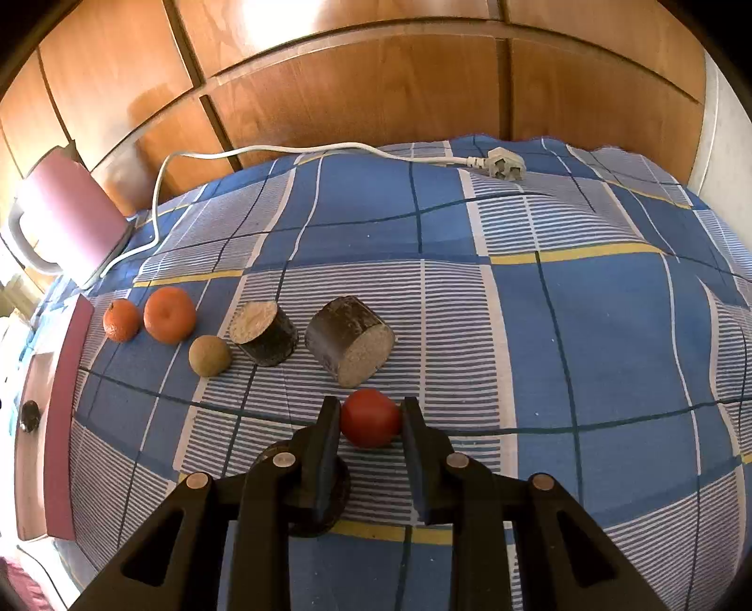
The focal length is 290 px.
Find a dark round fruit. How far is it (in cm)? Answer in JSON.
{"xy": [340, 493], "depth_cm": 9.7}
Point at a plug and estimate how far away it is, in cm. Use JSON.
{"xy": [504, 167], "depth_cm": 20.6}
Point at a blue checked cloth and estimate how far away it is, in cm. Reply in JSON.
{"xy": [588, 330], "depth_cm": 13.0}
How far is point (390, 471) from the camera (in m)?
0.11
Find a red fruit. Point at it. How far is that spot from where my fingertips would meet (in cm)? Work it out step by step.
Where the fingertips would meet: pixel (372, 407), depth ≈ 12.9 cm
Red fruit: pixel (370, 424), depth ≈ 11.0 cm
Forward = object depth - fingertip depth = 11.0 - 12.9 = -1.9 cm
Right of the fingertips ≈ -0.1 cm
Down from the fingertips ≈ 0.1 cm
Total distance = √(forward² + right² + down²) = √((-1.9)² + (-0.1)² + 0.1²) = 1.9 cm
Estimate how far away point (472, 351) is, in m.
0.14
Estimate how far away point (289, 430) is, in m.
0.13
